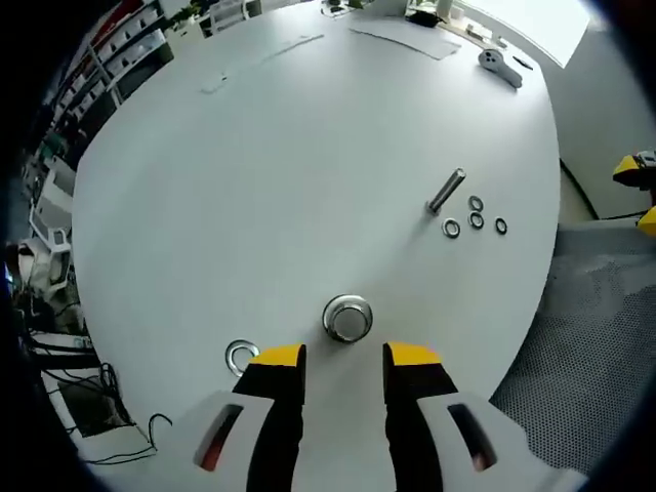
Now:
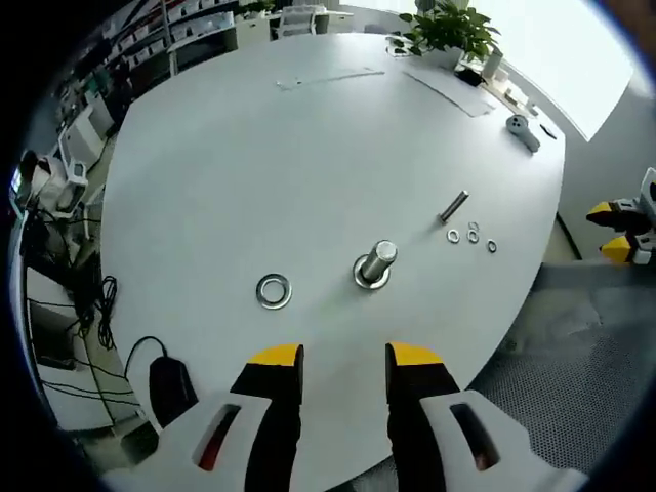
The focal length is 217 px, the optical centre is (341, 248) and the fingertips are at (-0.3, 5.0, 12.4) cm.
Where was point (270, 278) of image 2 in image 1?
[236, 344]
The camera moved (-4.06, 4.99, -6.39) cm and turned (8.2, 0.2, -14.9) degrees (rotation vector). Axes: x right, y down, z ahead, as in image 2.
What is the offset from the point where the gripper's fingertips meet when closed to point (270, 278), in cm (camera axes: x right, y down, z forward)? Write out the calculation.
Same point in image 1: (236, 344)
Lens distortion: too large to triangulate
Depth: about 21.1 cm
Right of the camera: about -7.2 cm
Down from the camera: about 3.0 cm
From the fingertips = (right, down, depth) - fingertips = (-7.2, 3.0, 21.1) - (-0.3, 5.0, 12.4) = (-6.9, -2.0, 8.7) cm
Would closing now pinch that exact spot? no
